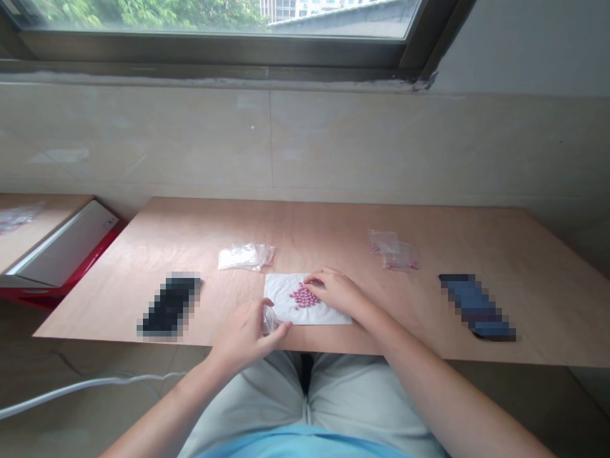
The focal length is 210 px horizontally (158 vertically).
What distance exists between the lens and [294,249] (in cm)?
53.6

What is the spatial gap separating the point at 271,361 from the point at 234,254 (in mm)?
303

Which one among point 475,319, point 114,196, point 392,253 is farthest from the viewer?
point 114,196

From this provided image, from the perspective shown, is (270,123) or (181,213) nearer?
(270,123)

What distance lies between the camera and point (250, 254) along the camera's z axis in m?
0.500

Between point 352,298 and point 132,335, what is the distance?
0.414 m

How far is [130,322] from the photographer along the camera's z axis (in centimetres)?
36.5

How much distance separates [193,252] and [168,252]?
0.212 ft

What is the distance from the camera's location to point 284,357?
426mm

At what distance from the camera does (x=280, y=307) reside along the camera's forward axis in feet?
1.375

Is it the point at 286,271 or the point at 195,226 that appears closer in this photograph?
the point at 286,271

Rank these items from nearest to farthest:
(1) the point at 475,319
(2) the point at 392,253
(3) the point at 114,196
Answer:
(1) the point at 475,319 → (2) the point at 392,253 → (3) the point at 114,196

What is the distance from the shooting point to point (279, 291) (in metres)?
0.443

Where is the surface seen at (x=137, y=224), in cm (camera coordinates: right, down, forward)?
(-48.2, -1.7, 55.0)

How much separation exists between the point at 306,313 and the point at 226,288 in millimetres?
187

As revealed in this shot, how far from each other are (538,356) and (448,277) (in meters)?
0.201

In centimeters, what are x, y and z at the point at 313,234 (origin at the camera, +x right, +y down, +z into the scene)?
(2.1, 2.2, 58.2)

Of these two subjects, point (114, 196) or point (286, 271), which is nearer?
point (286, 271)

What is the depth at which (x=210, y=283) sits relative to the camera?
448 mm

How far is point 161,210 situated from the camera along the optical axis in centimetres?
59.8

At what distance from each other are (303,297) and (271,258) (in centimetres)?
13.9

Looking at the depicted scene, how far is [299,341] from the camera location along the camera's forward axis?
378 millimetres

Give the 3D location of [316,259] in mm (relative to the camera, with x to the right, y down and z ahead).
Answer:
(26, 104, 519)
